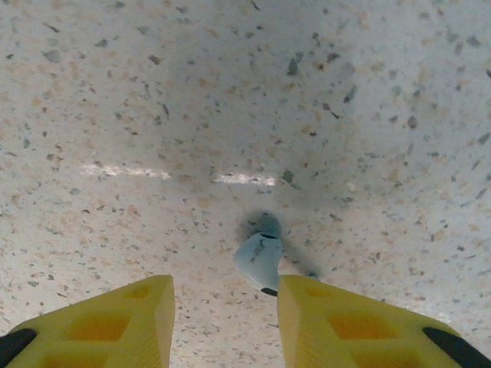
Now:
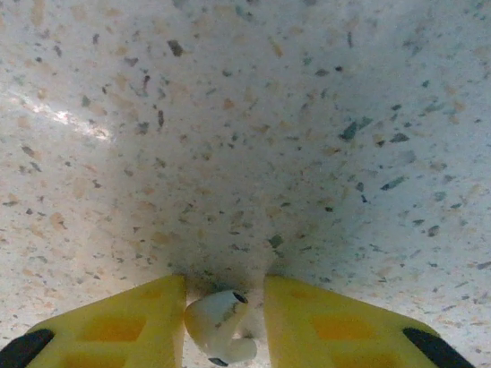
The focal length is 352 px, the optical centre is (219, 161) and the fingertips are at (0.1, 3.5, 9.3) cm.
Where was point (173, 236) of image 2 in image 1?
[212, 198]
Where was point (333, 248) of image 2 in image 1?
[336, 167]
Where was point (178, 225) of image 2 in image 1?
[211, 186]
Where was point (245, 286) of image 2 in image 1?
[285, 226]
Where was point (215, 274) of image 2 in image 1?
[257, 222]
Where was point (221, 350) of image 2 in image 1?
[268, 281]
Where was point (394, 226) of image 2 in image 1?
[375, 130]
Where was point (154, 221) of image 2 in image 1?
[194, 189]
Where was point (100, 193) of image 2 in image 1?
[151, 179]
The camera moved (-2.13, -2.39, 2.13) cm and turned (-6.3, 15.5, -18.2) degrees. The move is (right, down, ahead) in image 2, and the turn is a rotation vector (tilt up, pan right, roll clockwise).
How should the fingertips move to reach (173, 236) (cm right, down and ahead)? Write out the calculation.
In image 1: (212, 198)
Lens distortion: small
With the camera's turn undone = (212, 198) rotated by (6.3, -15.5, 18.2) degrees = (110, 141)
Shift in y = 141 - 236 = -95 px
Pixels from centre = 141 - 161 = -20 px
Depth = (focal length * move down - pixels from centre * move ahead) / shift = (352 * (-2.39) - (-20) * 2.13) / (-95) = (-841.28 - (-42.6)) / (-95) = -798.68 / (-95) = 8.4 cm
Right of the camera = (x - centre x) * depth / focal length = (173 - 219) * 8.4 / 352 = -1.1 cm
Down from the camera = (y - centre y) * depth / focal length = (236 - 161) * 8.4 / 352 = 1.8 cm
From the fingertips = (right, down, depth) - fingertips = (-1.1, 1.8, 8.4) - (0.1, 3.5, 9.3) = (-1.2, -1.7, -0.9) cm
Between the fingers? no
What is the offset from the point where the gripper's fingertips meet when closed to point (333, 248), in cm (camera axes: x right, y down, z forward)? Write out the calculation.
In image 1: (336, 167)
Lens distortion: small
With the camera's turn undone = (336, 167) rotated by (6.3, -15.5, 18.2) degrees = (237, 149)
Shift in y = 149 - 248 = -99 px
Pixels from centre = 149 - 161 = -12 px
Depth = (focal length * move down - pixels from centre * move ahead) / shift = (352 * (-2.39) - (-12) * 2.13) / (-99) = (-841.28 - (-25.56)) / (-99) = -815.72 / (-99) = 8.2 cm
Right of the camera = (x - centre x) * depth / focal length = (333 - 219) * 8.2 / 352 = 2.7 cm
Down from the camera = (y - centre y) * depth / focal length = (248 - 161) * 8.2 / 352 = 2.0 cm
From the fingertips = (right, down, depth) - fingertips = (2.7, 2.0, 8.2) - (0.1, 3.5, 9.3) = (2.6, -1.5, -1.1) cm
Between the fingers? maybe
